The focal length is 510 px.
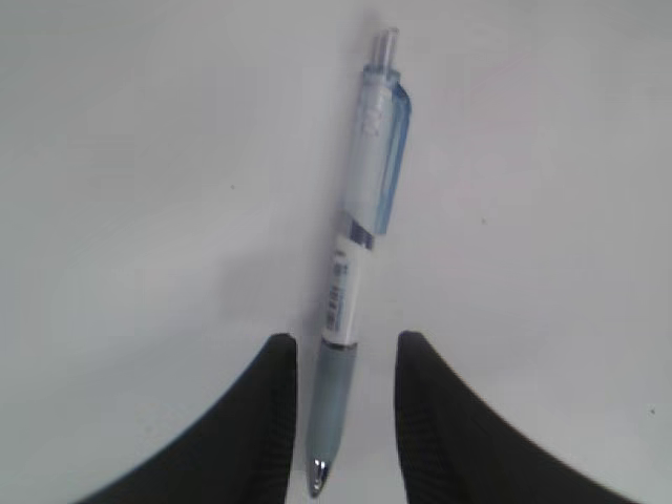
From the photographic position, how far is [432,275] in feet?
0.535

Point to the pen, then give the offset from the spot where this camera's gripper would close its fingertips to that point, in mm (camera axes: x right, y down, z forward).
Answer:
(347, 314), offset (1, -8, 36)

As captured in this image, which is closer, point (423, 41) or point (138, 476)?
point (138, 476)

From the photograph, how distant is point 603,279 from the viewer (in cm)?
16.4

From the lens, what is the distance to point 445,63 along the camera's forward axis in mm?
151

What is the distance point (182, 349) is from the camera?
16.7 cm

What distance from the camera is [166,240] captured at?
0.160 metres

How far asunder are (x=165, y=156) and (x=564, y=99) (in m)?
0.120

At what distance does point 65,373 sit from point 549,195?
16.3 cm

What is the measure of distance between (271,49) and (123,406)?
12.3cm

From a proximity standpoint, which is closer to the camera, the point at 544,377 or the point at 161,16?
the point at 161,16

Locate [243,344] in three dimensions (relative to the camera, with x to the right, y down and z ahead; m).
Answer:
(-0.030, 0.036, 0.167)

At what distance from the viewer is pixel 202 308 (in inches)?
6.46

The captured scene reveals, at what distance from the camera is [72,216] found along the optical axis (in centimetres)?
15.8

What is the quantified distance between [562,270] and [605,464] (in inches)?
2.79

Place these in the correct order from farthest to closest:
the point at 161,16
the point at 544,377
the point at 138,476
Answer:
the point at 544,377 > the point at 161,16 > the point at 138,476

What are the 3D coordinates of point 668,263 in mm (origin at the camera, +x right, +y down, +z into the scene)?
(104, 9, 163)

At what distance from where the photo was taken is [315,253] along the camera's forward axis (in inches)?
6.35
